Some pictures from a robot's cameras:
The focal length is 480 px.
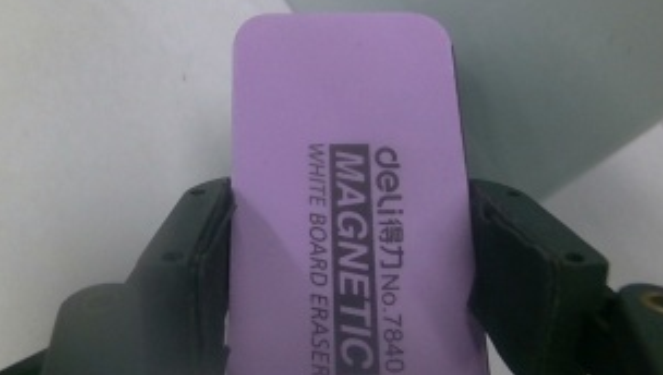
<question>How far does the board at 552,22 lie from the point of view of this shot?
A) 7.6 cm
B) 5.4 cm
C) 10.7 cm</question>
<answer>C</answer>
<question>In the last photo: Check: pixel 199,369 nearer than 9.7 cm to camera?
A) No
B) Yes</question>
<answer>B</answer>
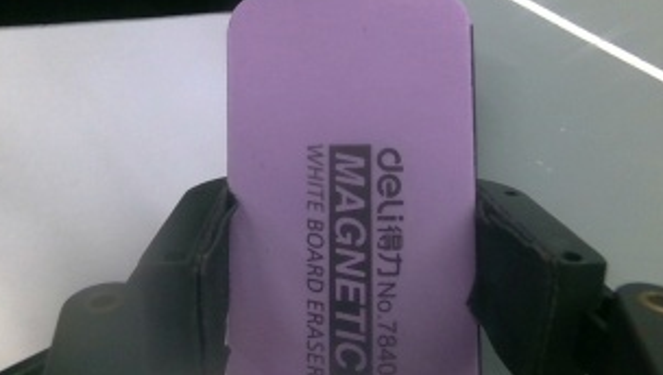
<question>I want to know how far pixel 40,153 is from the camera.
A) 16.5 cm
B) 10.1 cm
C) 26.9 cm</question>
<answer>C</answer>
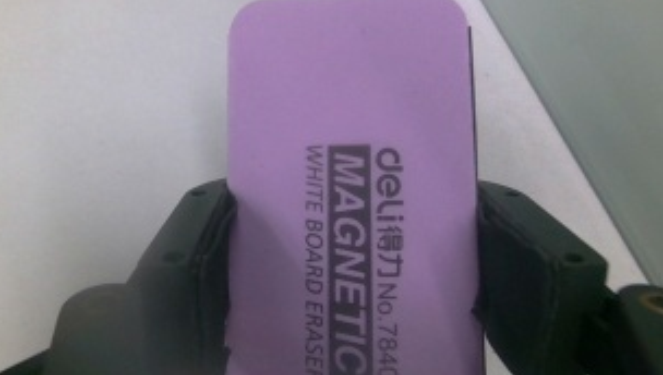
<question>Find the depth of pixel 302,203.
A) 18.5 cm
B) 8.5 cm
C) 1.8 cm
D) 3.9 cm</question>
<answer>B</answer>
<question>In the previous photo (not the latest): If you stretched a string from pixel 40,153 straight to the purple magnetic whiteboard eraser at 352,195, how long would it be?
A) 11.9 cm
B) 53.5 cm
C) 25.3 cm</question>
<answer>C</answer>
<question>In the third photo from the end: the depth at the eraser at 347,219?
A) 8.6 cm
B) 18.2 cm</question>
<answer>A</answer>
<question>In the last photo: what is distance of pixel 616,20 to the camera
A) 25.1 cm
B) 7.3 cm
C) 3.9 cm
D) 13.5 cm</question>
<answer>D</answer>
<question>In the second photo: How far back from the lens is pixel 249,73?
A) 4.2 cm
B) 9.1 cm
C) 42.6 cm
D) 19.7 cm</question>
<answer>B</answer>
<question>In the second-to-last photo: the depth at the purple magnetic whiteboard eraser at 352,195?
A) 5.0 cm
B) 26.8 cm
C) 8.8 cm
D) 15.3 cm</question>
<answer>C</answer>
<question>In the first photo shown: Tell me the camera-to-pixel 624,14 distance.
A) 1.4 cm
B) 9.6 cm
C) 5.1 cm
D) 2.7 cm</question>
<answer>B</answer>
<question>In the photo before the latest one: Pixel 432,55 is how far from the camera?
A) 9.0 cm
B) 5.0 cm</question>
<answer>A</answer>
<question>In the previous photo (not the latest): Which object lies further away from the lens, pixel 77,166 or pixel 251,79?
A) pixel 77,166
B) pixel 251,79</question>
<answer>A</answer>
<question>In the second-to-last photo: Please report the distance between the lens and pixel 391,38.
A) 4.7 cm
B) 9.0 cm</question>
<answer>B</answer>
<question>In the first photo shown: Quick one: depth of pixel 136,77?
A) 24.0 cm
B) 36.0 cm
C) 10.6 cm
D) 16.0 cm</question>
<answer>D</answer>
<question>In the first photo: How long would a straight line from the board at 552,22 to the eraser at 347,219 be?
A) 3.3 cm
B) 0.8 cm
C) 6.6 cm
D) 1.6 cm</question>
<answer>C</answer>
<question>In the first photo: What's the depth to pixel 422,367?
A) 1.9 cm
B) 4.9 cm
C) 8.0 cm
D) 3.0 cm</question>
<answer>C</answer>
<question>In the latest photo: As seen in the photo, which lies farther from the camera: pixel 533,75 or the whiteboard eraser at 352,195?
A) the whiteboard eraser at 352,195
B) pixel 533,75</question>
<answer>B</answer>
